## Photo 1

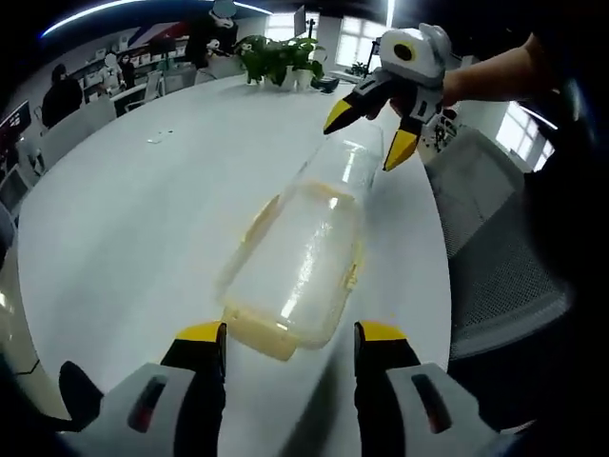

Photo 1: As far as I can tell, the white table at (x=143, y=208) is 8.1 inches from the camera.
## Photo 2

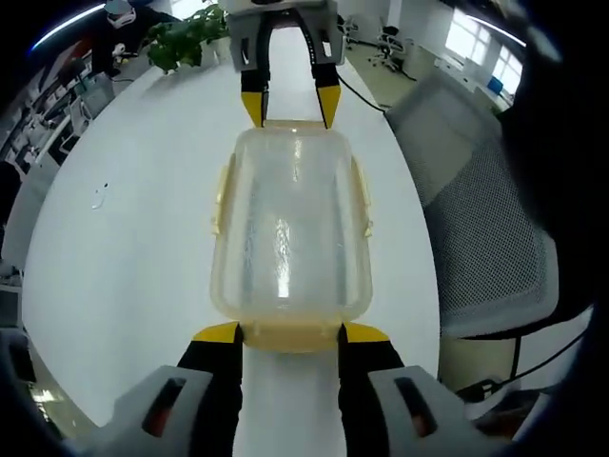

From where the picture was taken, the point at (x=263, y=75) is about 5.6 inches away.
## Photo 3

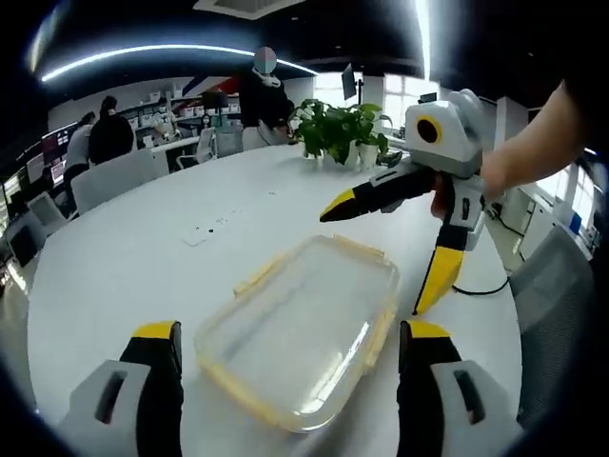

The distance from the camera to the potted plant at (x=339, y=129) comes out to 23.6 inches.
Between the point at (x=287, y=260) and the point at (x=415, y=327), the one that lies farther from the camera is the point at (x=287, y=260).
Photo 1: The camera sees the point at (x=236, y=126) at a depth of 15.6 inches.
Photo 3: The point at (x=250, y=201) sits 18.7 inches from the camera.
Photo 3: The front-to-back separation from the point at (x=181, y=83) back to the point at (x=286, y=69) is 40.8 inches.
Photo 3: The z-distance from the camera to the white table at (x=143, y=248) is 11.8 inches.
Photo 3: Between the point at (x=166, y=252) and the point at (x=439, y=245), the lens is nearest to the point at (x=439, y=245).
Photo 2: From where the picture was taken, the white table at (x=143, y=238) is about 8.8 inches away.
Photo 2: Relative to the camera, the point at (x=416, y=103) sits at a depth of 11.6 inches.
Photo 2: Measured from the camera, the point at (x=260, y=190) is 7.4 inches away.
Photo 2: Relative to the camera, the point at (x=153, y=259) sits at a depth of 8.3 inches.
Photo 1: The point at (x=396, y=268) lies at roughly 7.8 inches from the camera.
